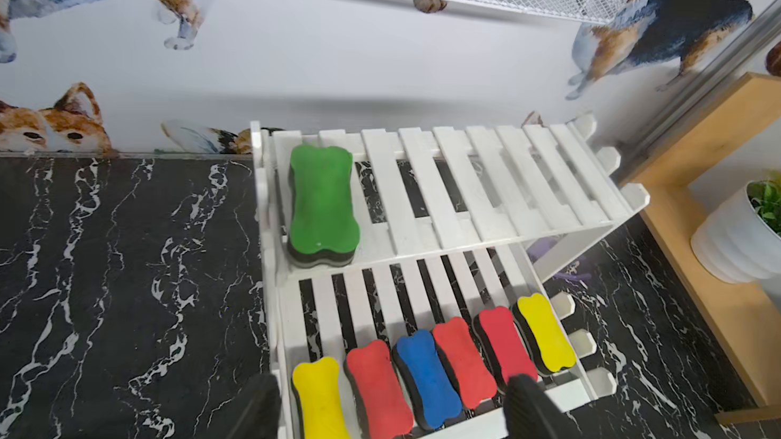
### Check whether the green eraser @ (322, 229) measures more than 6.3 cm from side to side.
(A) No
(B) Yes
A

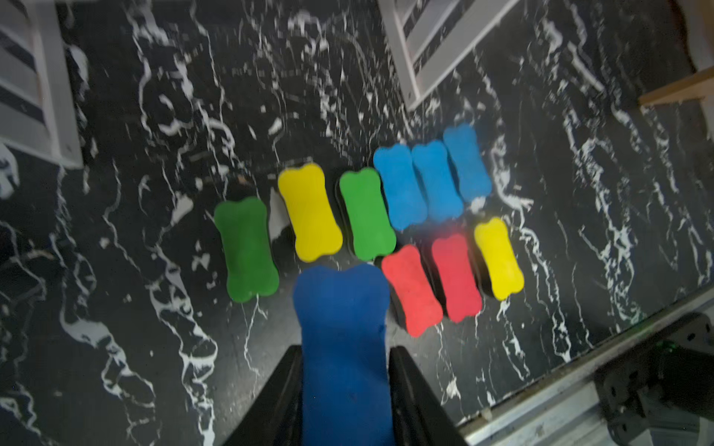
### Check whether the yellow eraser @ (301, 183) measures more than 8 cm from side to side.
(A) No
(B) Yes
A

